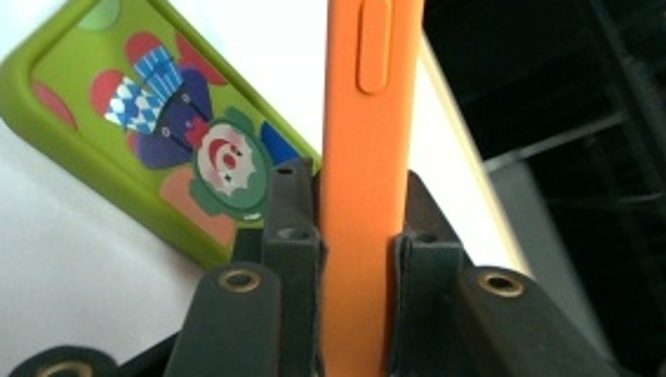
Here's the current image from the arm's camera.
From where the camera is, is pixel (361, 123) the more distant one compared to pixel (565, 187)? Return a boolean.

False

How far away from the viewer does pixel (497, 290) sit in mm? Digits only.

71

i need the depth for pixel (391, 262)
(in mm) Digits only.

79

